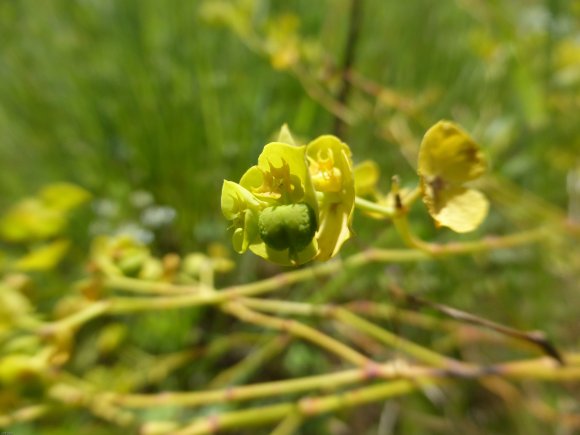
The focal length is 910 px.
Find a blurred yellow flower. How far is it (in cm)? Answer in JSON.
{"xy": [452, 177], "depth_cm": 8.2}
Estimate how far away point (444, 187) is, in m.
0.082
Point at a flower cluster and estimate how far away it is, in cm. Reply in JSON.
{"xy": [293, 201], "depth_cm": 7.1}
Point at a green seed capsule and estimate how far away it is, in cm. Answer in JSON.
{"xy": [287, 226], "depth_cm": 6.7}
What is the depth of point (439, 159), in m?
0.080
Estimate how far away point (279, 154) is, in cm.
7.0
